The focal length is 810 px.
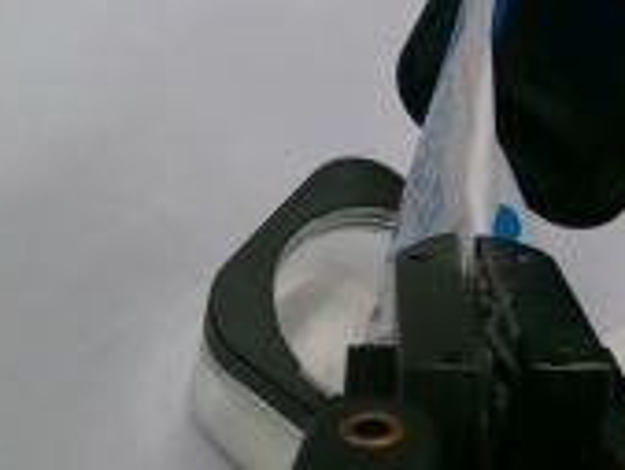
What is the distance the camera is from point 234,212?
1.013 ft

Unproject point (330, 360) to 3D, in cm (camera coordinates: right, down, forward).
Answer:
(0.5, 3.2, 20.2)

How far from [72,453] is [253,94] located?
0.524ft

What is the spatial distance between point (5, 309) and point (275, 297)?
11.3cm

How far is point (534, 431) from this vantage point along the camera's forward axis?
0.256 feet

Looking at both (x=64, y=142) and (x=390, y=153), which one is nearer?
(x=64, y=142)

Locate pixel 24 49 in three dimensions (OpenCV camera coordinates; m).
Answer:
(-0.110, -0.071, 0.327)

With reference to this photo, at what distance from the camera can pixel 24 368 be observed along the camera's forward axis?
264mm

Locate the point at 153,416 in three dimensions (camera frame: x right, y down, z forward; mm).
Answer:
(-51, 59, 264)

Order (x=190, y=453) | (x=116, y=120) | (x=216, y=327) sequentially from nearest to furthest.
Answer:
(x=216, y=327) < (x=190, y=453) < (x=116, y=120)

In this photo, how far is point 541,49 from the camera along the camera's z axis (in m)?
0.200

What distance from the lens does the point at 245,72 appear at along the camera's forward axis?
344mm

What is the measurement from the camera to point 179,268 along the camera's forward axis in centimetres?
29.3

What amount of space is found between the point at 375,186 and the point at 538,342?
14.7 centimetres

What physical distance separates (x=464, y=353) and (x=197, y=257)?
0.725 feet

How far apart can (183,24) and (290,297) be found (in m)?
0.179

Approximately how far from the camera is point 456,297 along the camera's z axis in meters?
0.096

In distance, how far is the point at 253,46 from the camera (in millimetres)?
351

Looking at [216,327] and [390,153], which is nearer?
[216,327]

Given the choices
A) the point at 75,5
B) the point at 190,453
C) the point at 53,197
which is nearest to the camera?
the point at 190,453

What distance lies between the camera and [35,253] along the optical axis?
11.24 inches

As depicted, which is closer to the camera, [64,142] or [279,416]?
[279,416]

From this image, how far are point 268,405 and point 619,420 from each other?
14.0 cm
